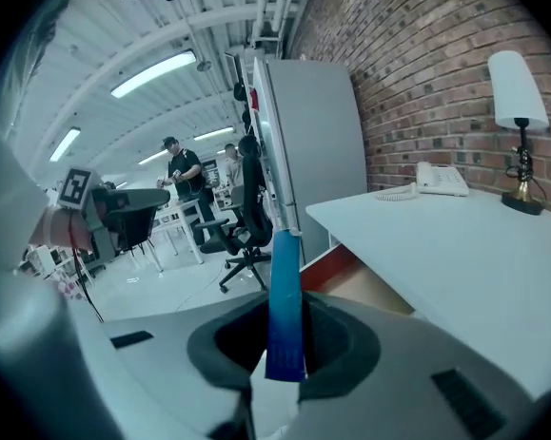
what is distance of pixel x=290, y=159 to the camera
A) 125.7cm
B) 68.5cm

B

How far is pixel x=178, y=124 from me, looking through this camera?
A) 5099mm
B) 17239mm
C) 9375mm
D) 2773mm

D

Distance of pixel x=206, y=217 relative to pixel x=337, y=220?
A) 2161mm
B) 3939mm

A

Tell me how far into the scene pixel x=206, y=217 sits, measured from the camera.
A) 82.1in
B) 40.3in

A

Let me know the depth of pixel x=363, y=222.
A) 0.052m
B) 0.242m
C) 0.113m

B

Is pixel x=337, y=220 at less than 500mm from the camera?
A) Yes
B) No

A

